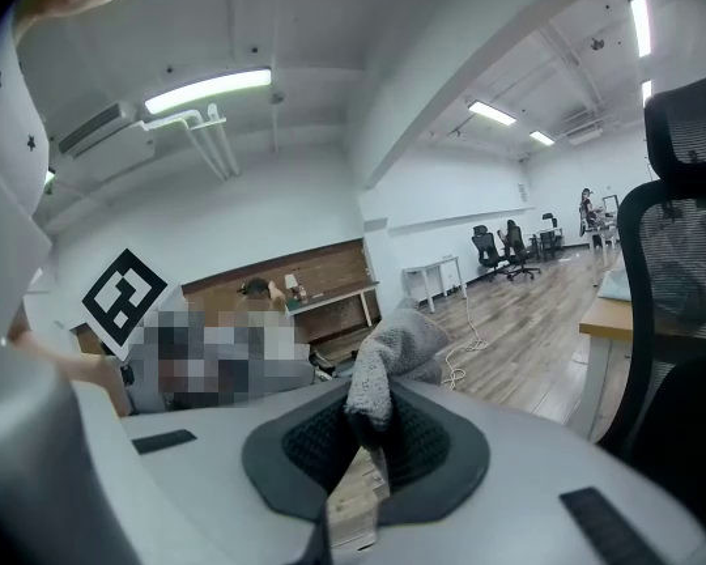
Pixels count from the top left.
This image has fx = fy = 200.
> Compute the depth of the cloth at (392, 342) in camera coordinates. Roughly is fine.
0.1 m
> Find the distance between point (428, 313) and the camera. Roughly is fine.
2.9 m
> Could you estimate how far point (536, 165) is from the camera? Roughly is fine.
3.6 m
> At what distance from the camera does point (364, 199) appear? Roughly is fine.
2.8 m
